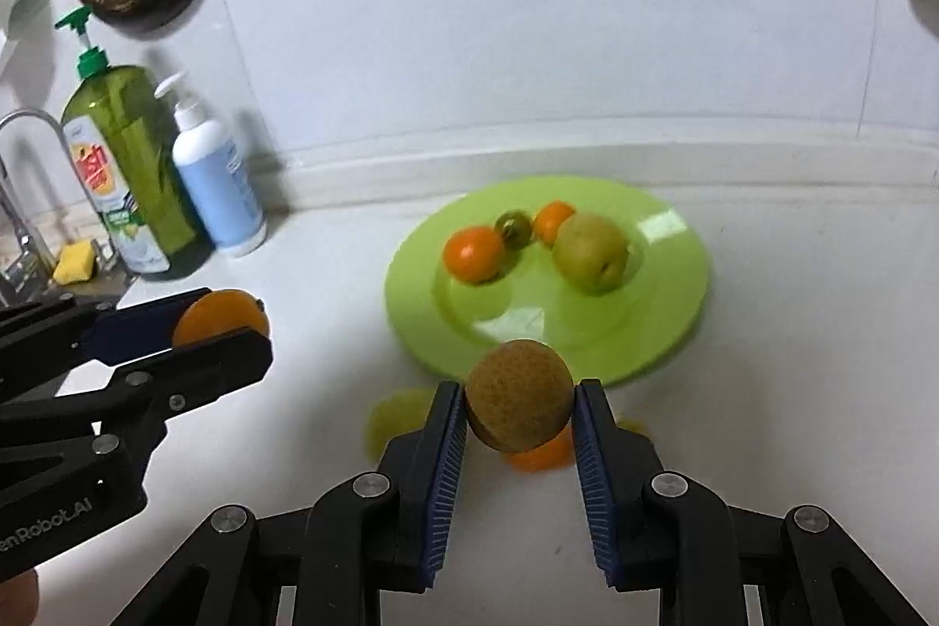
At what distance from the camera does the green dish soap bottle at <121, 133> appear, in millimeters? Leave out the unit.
315
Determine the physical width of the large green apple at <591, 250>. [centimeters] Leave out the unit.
4.8
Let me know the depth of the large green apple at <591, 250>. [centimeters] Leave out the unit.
29.8
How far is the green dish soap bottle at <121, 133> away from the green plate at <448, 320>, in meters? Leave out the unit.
0.347
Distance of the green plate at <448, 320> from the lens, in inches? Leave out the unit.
12.3
